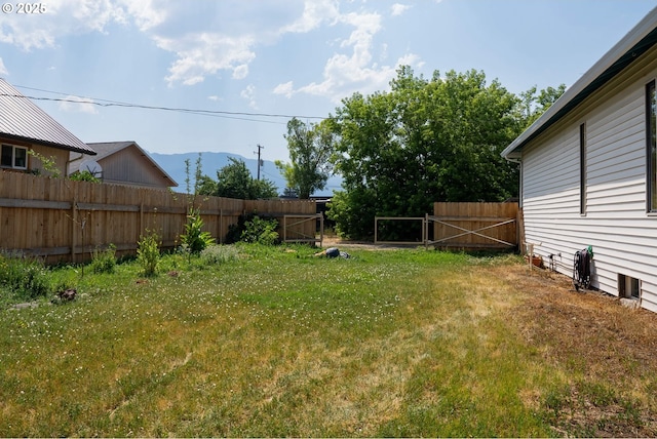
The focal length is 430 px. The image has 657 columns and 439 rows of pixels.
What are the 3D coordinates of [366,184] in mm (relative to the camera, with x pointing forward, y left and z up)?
(22047, -1996, 1836)

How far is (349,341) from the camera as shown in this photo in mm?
4320

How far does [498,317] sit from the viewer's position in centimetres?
531

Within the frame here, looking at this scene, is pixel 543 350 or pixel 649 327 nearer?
pixel 543 350

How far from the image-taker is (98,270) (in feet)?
26.2

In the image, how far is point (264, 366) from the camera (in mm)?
3674

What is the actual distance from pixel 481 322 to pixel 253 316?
2752 mm

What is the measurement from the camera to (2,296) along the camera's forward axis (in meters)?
5.62

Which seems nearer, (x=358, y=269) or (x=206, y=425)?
(x=206, y=425)

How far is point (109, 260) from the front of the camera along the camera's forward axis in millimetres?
8188

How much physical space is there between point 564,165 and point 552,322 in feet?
17.8

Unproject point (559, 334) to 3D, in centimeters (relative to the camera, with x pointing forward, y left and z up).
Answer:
(451, -246, -123)

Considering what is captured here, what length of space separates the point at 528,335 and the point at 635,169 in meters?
3.32

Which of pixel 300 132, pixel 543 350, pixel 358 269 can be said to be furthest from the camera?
pixel 300 132

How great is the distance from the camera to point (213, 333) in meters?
4.54

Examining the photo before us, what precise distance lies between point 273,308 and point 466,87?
64.7 feet

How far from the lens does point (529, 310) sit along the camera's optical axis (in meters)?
5.66

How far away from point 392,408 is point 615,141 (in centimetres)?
612

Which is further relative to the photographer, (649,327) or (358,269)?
(358,269)

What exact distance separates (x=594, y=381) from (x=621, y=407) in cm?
42

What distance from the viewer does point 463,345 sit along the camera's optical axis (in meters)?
4.20

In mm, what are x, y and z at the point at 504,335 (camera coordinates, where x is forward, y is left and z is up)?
(4512, -1868, -1236)

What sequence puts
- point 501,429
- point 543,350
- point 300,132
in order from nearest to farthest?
point 501,429
point 543,350
point 300,132
